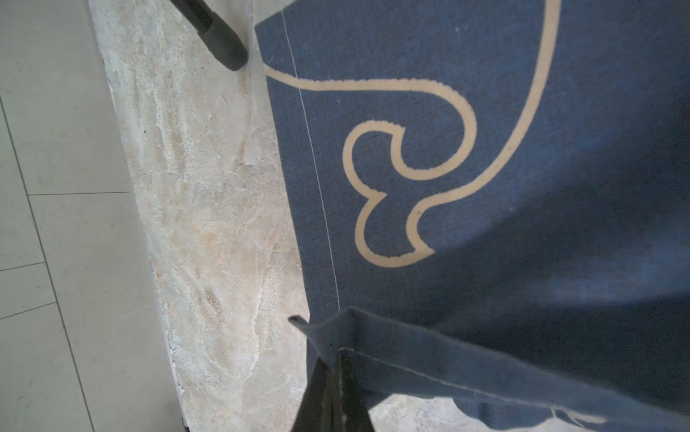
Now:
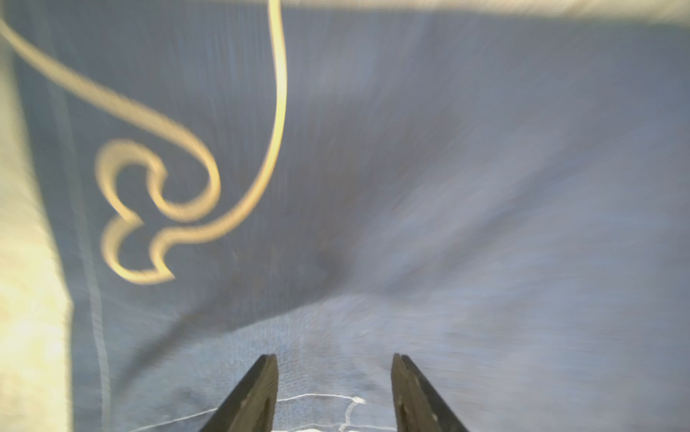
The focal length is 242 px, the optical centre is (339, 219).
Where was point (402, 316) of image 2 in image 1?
out of view
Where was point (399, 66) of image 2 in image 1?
out of view
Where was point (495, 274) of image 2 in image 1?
out of view
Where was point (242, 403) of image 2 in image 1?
on the gripper
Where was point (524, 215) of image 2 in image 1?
out of view
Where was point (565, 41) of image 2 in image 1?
out of view
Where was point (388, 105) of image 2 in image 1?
out of view
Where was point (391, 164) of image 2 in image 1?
out of view
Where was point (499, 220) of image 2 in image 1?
out of view
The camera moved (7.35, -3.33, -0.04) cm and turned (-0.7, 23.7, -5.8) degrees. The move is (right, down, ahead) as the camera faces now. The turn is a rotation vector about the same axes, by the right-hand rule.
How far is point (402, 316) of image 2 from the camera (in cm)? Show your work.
In image 1: out of view, so can't triangulate
Depth by eye: about 13.5 cm
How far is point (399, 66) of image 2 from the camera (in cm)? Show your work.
In image 1: out of view, so can't triangulate
Depth by eye: about 11.5 cm
